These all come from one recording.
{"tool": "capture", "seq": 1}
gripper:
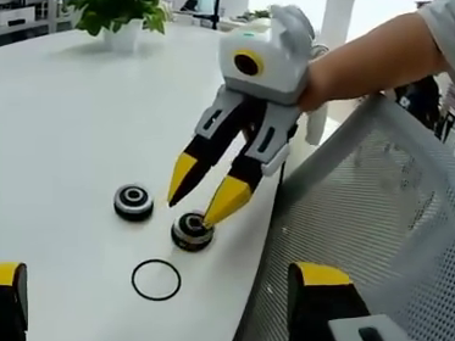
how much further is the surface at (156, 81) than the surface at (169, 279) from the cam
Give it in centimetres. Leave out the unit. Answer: 39
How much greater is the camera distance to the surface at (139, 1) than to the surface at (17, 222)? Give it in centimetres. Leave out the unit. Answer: 47
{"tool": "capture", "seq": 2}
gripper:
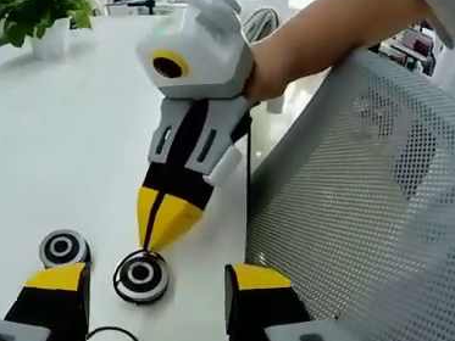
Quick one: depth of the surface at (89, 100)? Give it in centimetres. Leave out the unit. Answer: 41
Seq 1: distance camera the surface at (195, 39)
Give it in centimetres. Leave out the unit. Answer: 123
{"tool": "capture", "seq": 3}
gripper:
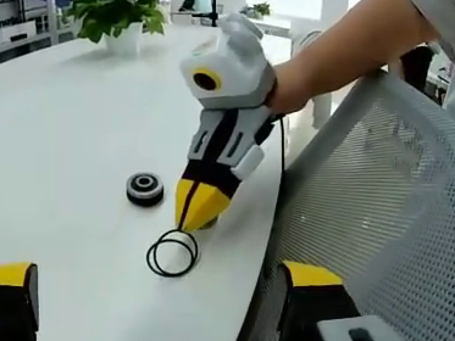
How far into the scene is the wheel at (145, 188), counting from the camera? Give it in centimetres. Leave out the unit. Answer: 28
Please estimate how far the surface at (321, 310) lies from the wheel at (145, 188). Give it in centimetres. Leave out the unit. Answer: 24
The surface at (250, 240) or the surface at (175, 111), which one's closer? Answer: surface at (250, 240)
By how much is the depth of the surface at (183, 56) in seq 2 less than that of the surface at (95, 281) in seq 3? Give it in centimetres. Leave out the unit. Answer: 4
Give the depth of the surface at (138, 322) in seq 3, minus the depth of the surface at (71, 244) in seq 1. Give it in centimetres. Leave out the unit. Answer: -4
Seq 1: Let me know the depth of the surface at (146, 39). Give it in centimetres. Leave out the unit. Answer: 104
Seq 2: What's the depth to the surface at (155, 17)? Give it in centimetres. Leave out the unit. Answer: 144
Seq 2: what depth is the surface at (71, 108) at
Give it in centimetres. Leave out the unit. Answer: 38
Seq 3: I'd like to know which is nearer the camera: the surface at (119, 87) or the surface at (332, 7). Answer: surface at (119, 87)
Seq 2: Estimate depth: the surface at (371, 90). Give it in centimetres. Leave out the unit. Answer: 21
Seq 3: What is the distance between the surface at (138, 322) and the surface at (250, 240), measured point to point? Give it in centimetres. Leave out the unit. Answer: 14
